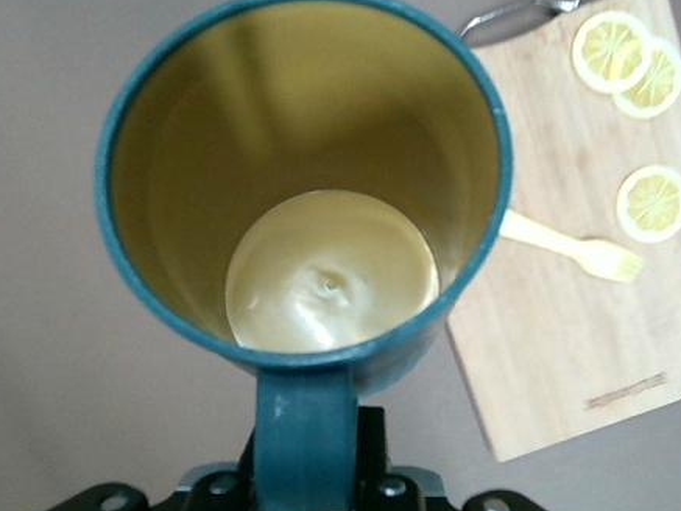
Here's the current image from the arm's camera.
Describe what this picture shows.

A gripper holds a blue mug with a cream-coloured inside by its handle above a grey surface, beside a wooden cutting board with lemon slices and a pale brush-like utensil on it.

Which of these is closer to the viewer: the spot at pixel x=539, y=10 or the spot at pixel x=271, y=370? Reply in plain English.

It's the spot at pixel x=271, y=370.

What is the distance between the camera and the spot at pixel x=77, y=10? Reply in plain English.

Its depth is about 45.8 centimeters.

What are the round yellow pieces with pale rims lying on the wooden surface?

Lemon slices

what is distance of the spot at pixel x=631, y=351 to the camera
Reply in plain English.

It's roughly 49.3 centimeters from the lens.

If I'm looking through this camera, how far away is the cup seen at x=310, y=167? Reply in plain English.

19.5 centimeters or so.

